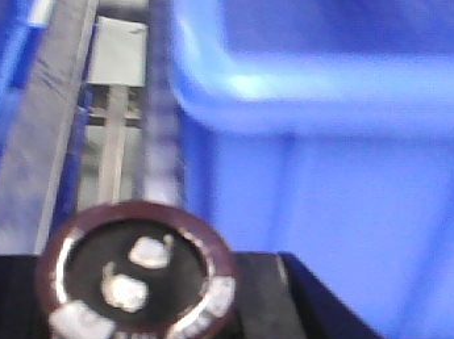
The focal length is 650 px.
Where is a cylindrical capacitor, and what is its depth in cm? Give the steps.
Pixel: (136, 277)
Edge pixels: (48, 331), (228, 331)
Size in the image = 228 - 48 = 180 px
Actual size ≈ 2.4 cm
Distance = focal length * actual size / size in the image = 650 * 2.4 / 180 = 8.7 cm
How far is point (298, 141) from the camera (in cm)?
22.5
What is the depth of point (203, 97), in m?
0.209
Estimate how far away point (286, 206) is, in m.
0.248
